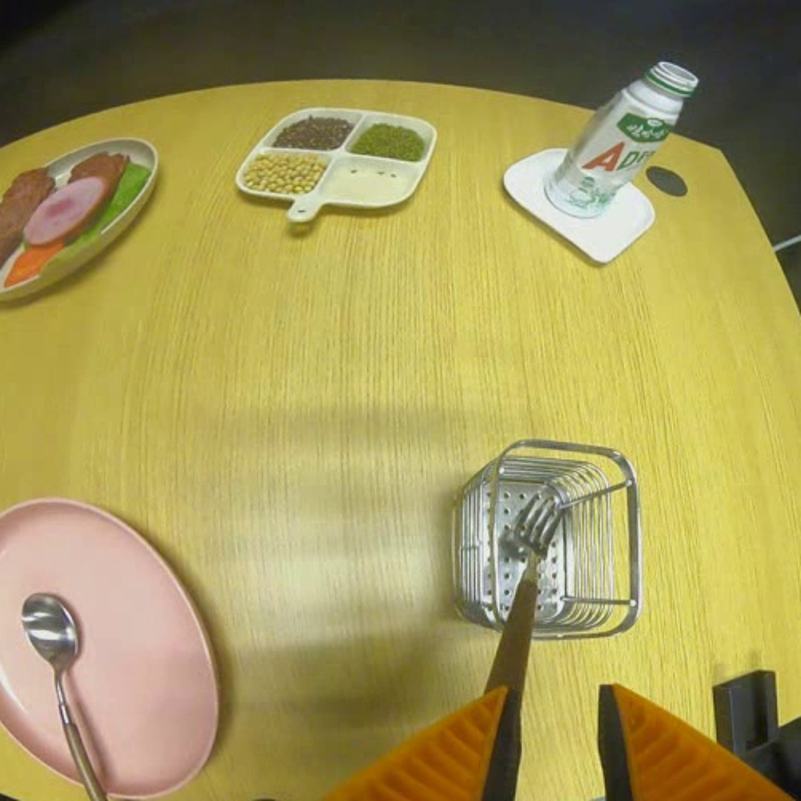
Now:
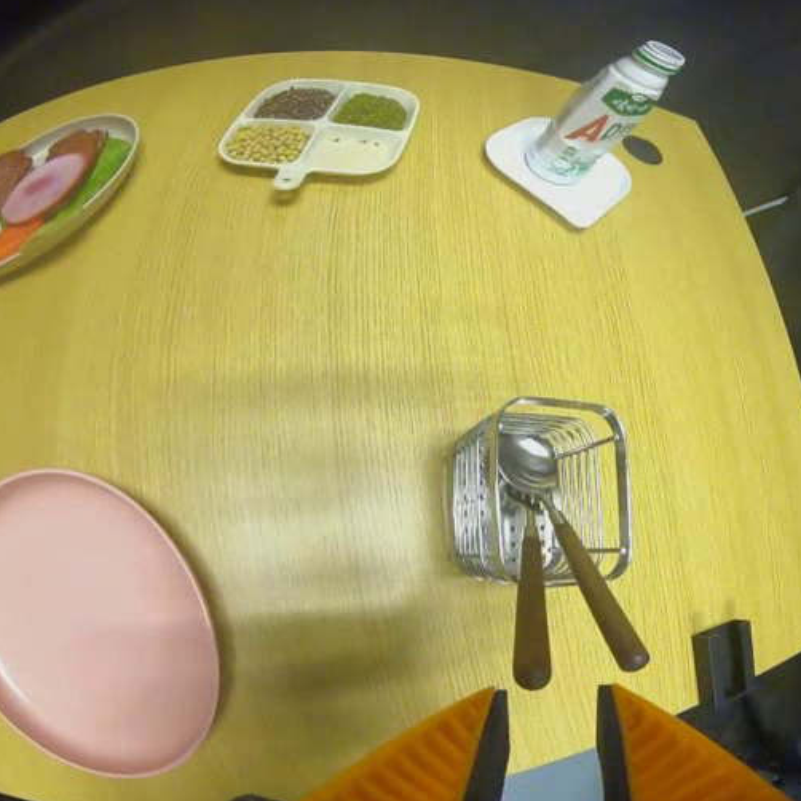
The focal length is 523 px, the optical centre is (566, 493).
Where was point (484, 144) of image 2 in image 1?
[502, 176]
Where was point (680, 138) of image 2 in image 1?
[705, 167]
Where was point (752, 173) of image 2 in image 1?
[780, 204]
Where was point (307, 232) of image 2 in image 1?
[322, 265]
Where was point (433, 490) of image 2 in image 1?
[441, 533]
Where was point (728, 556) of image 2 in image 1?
[754, 604]
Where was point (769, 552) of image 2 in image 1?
[798, 600]
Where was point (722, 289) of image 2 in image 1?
[750, 325]
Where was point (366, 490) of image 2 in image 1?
[373, 530]
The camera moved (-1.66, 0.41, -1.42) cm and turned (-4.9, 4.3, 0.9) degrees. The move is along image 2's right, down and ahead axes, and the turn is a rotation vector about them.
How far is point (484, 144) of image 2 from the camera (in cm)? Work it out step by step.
Match in image 1: (502, 176)
Lens distortion: too large to triangulate
Depth ≈ 40.4 cm
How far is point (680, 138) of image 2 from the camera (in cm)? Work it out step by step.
Match in image 1: (705, 167)
Lens distortion: too large to triangulate
Depth ≈ 55.5 cm
